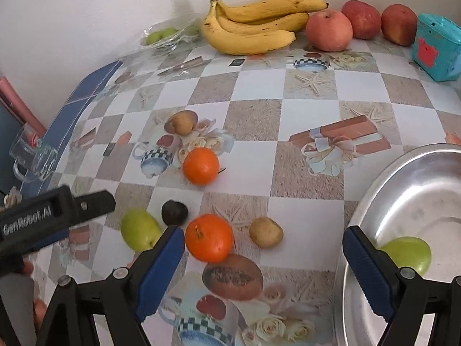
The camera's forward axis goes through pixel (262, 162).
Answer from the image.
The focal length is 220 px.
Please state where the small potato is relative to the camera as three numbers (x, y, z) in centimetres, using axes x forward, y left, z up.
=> (15.9, -0.3, -4.8)
